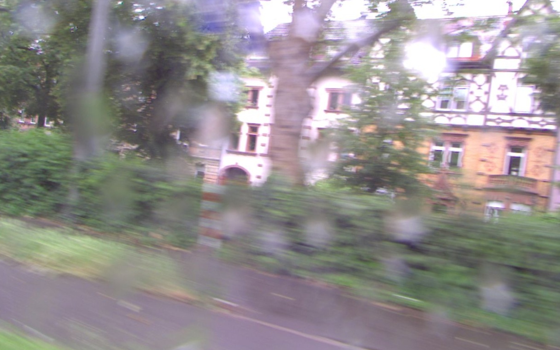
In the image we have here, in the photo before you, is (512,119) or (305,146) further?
(512,119)

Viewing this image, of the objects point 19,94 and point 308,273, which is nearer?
point 308,273

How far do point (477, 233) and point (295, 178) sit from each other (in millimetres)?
3035

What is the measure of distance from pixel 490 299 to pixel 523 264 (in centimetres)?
57

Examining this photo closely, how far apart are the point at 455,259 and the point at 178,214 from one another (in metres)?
5.01

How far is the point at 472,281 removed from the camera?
5550mm

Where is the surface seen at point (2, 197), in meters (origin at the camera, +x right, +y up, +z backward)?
(-7.08, -0.56, -11.52)

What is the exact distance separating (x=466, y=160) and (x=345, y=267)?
2539 centimetres

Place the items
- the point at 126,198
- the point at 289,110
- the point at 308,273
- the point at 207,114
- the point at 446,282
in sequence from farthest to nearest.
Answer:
the point at 207,114 → the point at 126,198 → the point at 289,110 → the point at 308,273 → the point at 446,282

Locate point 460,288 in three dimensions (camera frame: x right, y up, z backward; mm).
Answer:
(2274, -1378, -5628)

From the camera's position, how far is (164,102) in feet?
73.9

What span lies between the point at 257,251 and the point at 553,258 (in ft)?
13.3

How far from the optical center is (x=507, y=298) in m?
5.31

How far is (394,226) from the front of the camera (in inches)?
246

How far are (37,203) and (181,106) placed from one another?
11.8 metres

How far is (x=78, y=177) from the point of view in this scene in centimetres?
957

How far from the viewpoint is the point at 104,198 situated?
926cm

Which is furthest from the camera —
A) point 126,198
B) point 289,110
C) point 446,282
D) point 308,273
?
point 126,198

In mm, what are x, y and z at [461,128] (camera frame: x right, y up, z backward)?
(11766, 2931, -29424)

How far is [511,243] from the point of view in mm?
5379

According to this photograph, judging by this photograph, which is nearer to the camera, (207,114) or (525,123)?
(207,114)

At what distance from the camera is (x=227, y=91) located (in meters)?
22.1

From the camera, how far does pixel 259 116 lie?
3686 cm
